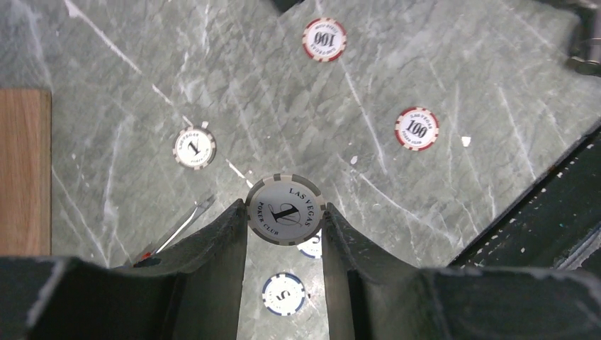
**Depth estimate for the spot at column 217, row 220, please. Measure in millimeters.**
Around 116 mm.

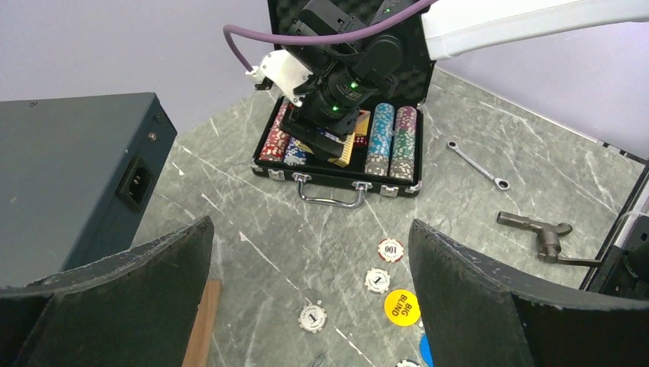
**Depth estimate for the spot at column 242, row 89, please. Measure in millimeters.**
Around 739 mm.

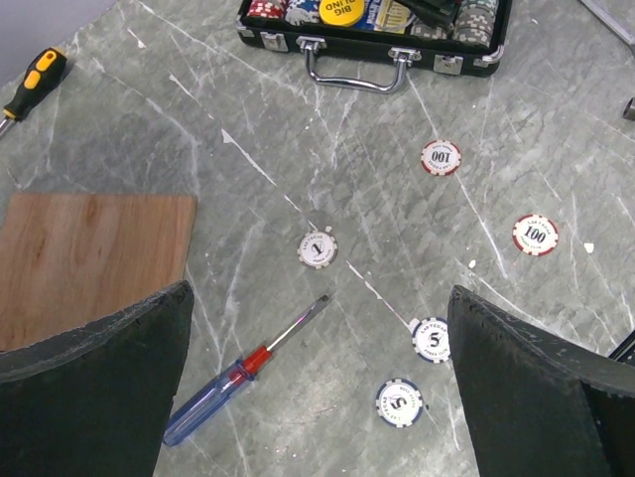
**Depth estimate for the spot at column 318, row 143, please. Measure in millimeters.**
Around 464 mm.

